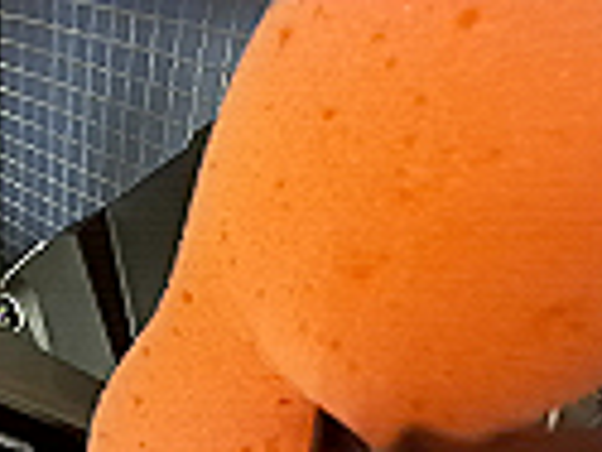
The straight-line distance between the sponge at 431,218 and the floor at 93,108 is 88.3 centimetres.
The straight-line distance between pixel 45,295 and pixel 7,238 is 66.8 centimetres.
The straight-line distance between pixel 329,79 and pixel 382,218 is 2.4 centimetres.
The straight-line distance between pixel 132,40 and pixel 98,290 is 47.8 centimetres.
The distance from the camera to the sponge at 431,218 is 6.6 centimetres.
